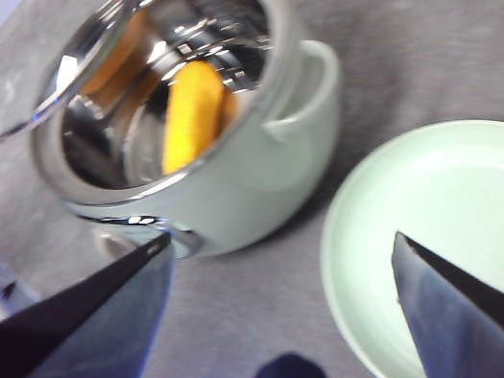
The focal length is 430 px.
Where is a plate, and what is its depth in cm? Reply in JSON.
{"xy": [468, 238], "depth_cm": 31.0}
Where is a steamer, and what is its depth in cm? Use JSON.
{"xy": [248, 171], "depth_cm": 29.5}
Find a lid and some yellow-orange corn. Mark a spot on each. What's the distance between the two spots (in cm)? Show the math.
Lid: pixel (60, 56), depth ~ 40.4 cm
Yellow-orange corn: pixel (192, 113), depth ~ 37.0 cm
Gap across the image ~ 14.1 cm
Depth gap = 40.4 - 37.0 = 3.4 cm
Total distance = sqrt(gap across the image**2 + depth gap**2) = sqrt(14.1**2 + 3.4**2) = 14.5 cm
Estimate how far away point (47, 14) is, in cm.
74.6
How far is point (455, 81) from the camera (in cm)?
37.9
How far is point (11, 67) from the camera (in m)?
0.71
